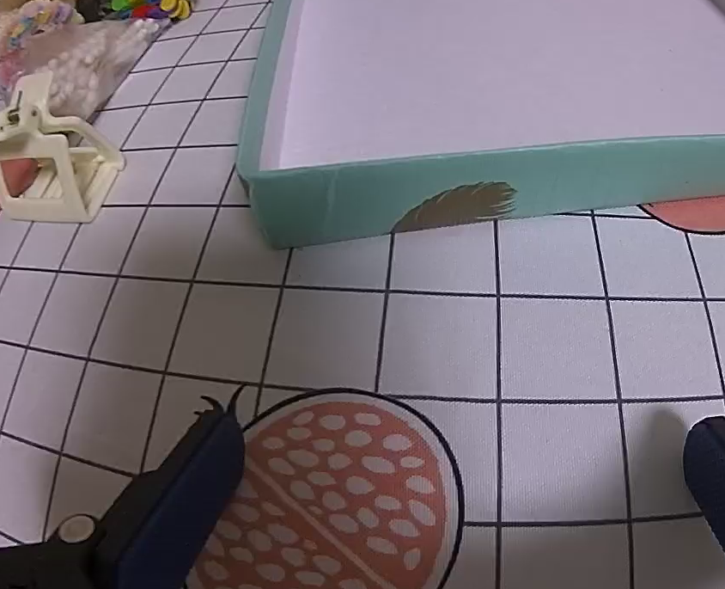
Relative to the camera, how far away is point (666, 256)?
5.19 inches

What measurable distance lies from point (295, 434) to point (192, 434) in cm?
2.9

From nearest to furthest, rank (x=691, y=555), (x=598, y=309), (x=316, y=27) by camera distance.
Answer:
(x=691, y=555), (x=598, y=309), (x=316, y=27)

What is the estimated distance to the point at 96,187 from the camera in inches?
7.15

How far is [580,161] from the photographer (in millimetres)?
126

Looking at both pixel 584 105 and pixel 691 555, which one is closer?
pixel 691 555

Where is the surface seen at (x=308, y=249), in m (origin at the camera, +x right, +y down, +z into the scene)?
(-0.016, -0.013, 0.152)

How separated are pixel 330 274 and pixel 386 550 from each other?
2.90 inches

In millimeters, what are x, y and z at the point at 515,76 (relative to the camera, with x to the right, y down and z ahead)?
(56, -83, 183)

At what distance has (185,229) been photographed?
16.4 centimetres

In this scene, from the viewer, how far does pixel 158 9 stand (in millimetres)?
238

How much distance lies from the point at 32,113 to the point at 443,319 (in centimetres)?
16.0

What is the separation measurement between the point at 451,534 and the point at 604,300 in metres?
0.07

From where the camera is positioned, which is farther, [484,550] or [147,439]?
[147,439]

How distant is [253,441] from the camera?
0.12 m

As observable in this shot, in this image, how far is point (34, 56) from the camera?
200mm

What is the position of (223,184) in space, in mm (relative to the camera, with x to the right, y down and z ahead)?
(-48, -36, 172)

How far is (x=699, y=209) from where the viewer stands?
13.8 cm

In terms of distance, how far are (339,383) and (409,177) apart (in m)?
0.05

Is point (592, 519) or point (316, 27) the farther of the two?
point (316, 27)

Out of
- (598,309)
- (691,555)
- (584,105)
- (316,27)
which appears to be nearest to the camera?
(691,555)

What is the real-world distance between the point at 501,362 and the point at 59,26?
0.850ft

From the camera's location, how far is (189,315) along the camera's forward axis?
0.14 meters
